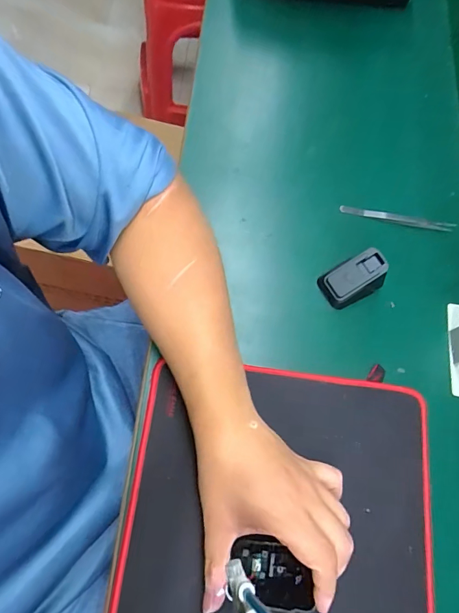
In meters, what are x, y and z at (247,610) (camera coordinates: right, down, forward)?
(0.009, 0.155, 0.205)

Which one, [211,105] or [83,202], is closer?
[83,202]

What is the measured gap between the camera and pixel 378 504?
0.36 metres

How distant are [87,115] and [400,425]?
0.38 metres

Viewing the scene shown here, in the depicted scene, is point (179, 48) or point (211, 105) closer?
point (211, 105)

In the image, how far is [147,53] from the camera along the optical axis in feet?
3.62

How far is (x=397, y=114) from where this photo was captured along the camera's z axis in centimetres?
52.8

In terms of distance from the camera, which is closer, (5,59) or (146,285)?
(5,59)

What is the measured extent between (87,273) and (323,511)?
0.68 m

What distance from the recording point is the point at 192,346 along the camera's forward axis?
349 mm

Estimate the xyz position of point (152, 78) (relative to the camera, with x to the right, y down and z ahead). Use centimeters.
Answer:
(-21.1, -62.4, 113.6)

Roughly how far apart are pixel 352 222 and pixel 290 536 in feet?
1.08

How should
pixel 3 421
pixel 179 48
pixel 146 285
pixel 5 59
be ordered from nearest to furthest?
pixel 5 59 < pixel 3 421 < pixel 146 285 < pixel 179 48

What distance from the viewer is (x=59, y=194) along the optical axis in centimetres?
28.3

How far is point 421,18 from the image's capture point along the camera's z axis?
0.57m

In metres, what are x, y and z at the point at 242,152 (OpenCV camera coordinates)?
(0.016, -0.182, 0.488)

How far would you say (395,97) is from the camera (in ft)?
1.78

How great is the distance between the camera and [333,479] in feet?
1.12

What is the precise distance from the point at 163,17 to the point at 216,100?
665mm

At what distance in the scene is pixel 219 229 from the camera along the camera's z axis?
0.45 m

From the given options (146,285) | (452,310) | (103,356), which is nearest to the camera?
(146,285)

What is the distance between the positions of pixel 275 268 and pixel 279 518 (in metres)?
0.25

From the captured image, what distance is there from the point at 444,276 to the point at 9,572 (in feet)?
1.54
